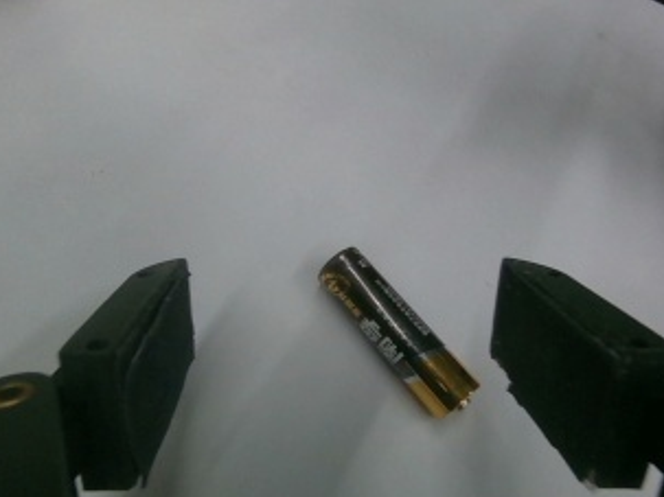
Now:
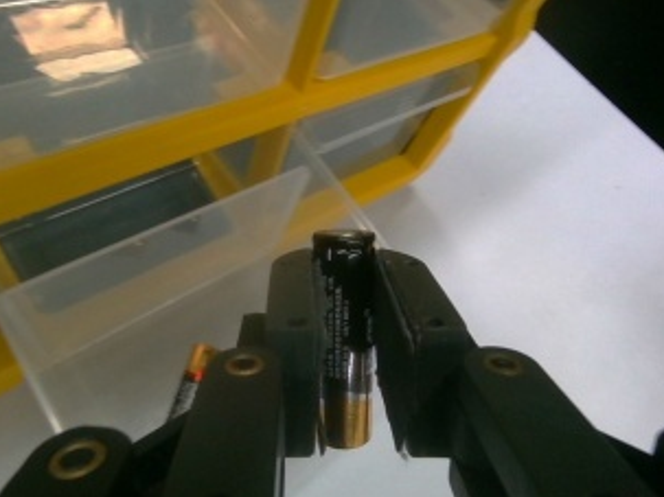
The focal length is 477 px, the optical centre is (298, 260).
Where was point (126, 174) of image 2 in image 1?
out of view
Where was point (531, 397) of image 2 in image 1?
on the gripper
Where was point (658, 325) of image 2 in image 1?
[415, 46]
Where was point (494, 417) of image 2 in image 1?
on the gripper
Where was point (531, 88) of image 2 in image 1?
out of view
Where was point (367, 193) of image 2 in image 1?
out of view
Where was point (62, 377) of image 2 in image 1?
out of view
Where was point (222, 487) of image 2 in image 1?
on the gripper
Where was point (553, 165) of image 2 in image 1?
out of view
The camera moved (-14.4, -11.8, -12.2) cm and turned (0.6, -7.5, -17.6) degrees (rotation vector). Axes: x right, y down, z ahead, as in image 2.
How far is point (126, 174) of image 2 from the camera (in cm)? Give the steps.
Match in image 1: out of view, so can't triangulate
Estimated depth ≈ 14.9 cm
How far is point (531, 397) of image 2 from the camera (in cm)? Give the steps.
Match in image 1: it moves with the camera, so can't triangulate
Estimated depth ≈ 6.1 cm
